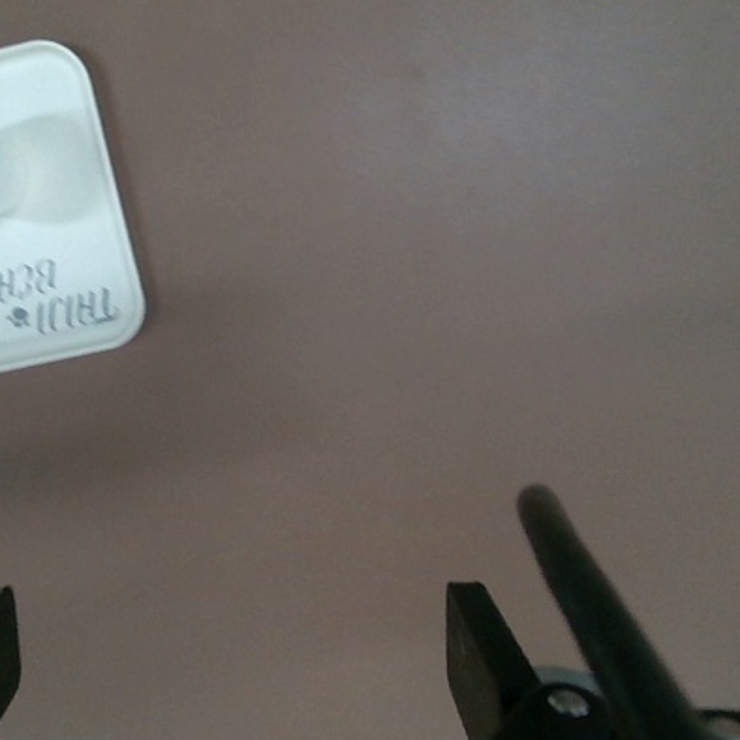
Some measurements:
To line up with the tray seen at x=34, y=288, the gripper must shift left.
In the camera picture, the vertical way to aim at the tray is up.
Along the camera's viewing axis, the tray is fifty-four centimetres out.
